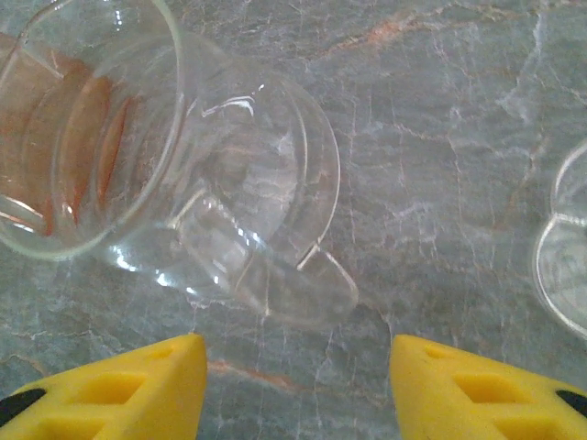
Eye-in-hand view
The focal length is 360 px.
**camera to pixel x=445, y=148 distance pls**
~0.149 metres

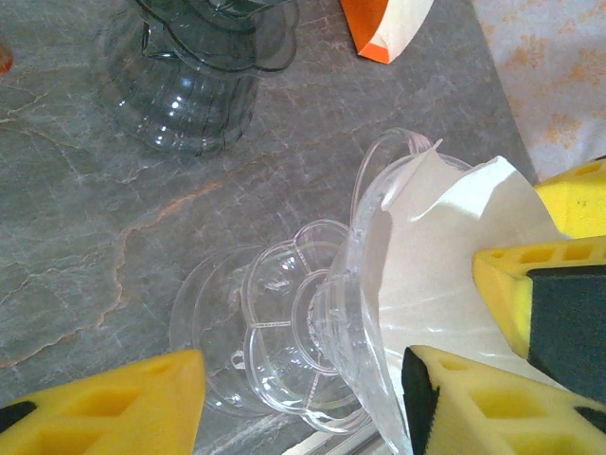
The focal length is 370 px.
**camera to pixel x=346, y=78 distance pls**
~0.385 metres

